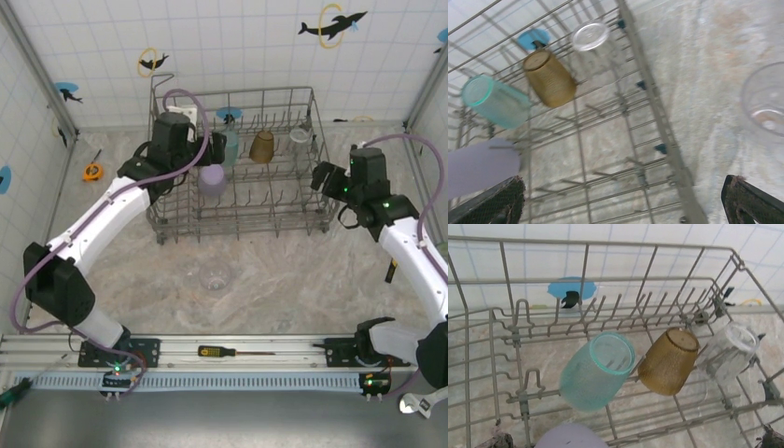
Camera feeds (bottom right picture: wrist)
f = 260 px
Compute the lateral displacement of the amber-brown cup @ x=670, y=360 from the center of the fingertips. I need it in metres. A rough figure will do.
0.05 metres to the right
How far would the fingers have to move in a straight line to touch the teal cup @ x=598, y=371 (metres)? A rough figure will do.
about 0.18 metres
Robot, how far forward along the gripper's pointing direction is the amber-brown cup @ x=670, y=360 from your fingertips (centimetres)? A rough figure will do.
about 23 centimetres
